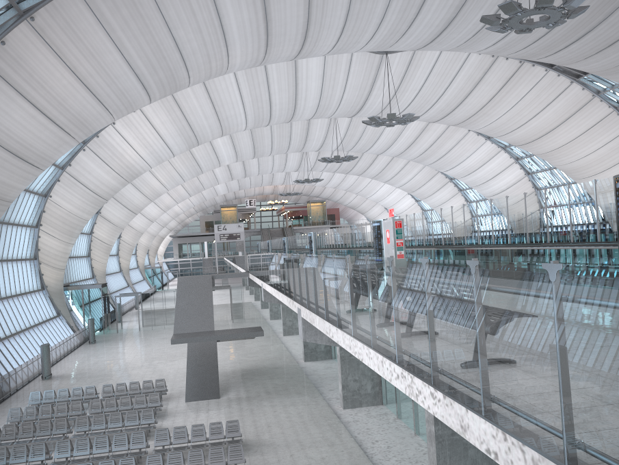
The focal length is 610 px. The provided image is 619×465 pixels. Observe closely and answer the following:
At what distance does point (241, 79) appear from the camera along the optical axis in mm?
42087

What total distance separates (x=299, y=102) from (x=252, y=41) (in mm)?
17738

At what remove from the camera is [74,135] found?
28.9m

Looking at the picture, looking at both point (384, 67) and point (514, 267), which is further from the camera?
point (384, 67)

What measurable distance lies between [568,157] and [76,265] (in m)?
45.3

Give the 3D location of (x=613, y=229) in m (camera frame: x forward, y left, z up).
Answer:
(12.08, -6.13, 0.05)

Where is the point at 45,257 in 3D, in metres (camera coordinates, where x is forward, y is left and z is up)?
(44.18, 19.00, -1.82)

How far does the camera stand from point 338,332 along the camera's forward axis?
884 centimetres

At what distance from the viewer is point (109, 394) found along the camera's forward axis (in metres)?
25.6

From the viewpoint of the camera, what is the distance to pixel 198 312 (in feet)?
88.3

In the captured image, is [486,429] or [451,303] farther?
[451,303]

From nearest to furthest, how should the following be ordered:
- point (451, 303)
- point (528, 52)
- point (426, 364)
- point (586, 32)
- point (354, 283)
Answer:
point (451, 303), point (426, 364), point (354, 283), point (586, 32), point (528, 52)

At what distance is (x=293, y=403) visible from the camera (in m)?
24.0

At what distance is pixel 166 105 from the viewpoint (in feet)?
137

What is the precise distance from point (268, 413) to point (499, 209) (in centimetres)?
1166

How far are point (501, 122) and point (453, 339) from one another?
49.6m

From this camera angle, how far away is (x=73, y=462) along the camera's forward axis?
694 inches

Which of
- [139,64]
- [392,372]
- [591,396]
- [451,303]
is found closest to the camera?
[591,396]

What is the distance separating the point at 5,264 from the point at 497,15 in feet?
102

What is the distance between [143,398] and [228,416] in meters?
3.50

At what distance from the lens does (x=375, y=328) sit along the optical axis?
672cm

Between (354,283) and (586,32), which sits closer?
(354,283)

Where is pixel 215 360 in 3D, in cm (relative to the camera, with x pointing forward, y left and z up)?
(2857, 442, -600)
